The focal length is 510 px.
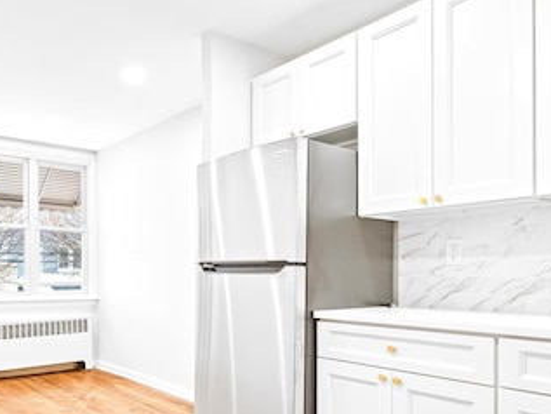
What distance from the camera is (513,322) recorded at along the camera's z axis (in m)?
1.95

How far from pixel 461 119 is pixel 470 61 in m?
0.23

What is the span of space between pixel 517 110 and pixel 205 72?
5.67 feet

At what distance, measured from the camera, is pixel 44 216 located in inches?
219

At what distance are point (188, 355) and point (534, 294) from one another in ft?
9.31

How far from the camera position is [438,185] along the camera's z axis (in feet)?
7.86

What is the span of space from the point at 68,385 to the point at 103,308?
3.76 feet

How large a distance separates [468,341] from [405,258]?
0.94 meters

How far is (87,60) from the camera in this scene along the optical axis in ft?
11.5

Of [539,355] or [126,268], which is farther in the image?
[126,268]

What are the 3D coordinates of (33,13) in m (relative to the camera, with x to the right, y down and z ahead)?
(-1.38, -1.09, 2.87)

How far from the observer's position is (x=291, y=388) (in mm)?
2351

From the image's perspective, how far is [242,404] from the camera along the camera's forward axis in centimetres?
255

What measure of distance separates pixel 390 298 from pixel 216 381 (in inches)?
41.4

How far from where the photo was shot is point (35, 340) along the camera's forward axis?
500cm

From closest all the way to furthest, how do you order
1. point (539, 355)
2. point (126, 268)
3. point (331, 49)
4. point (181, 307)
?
point (539, 355) < point (331, 49) < point (181, 307) < point (126, 268)

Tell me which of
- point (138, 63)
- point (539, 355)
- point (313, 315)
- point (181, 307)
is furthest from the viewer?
point (181, 307)

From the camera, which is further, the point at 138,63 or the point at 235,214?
the point at 138,63

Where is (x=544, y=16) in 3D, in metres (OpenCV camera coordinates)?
(0.97, -0.68, 2.17)

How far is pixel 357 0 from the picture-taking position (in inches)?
117

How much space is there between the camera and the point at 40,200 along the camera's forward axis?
557 cm

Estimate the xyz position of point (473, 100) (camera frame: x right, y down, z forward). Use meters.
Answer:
(0.79, -0.42, 2.33)
